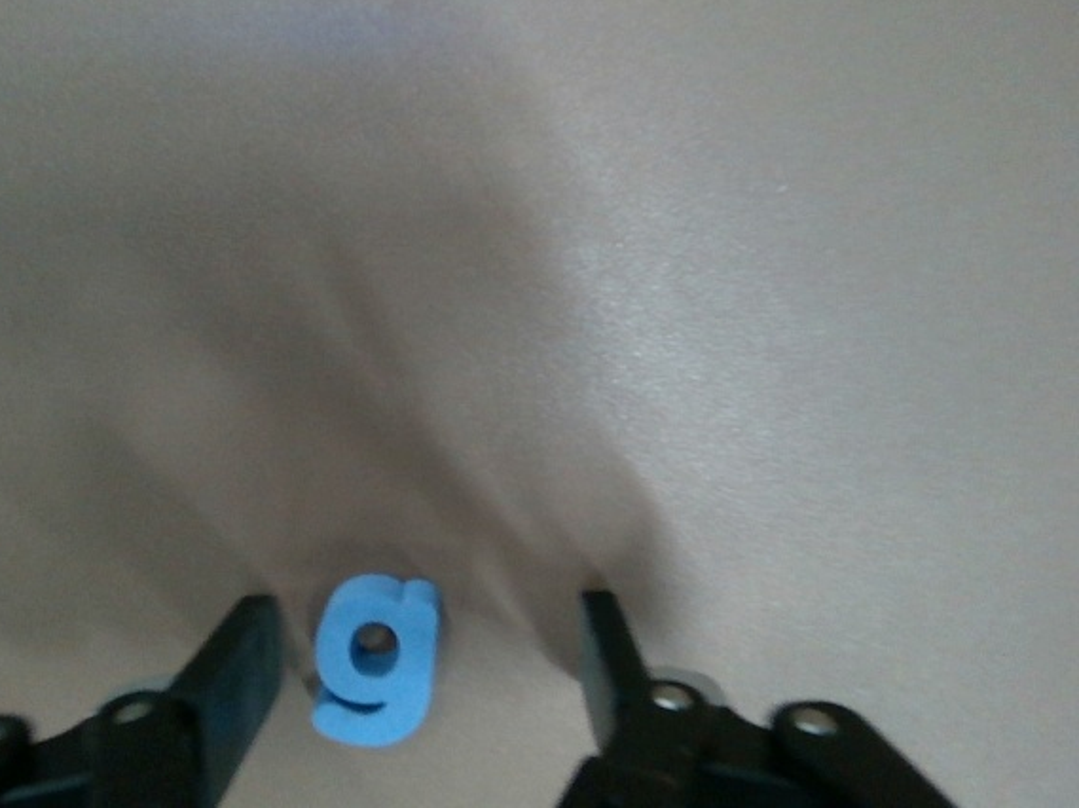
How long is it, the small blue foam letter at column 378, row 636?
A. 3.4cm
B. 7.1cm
A. 3.4cm
